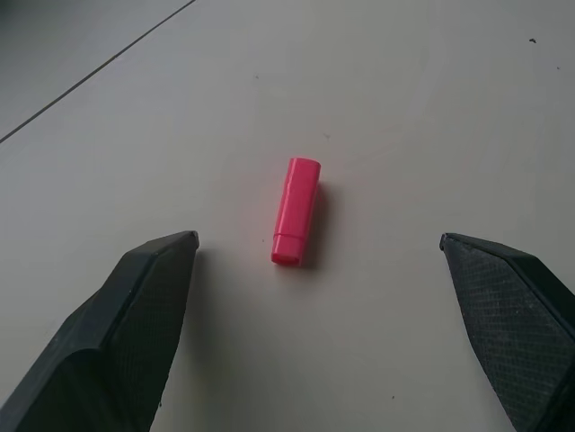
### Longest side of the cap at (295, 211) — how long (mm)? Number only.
32

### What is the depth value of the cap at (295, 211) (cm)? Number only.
10.0

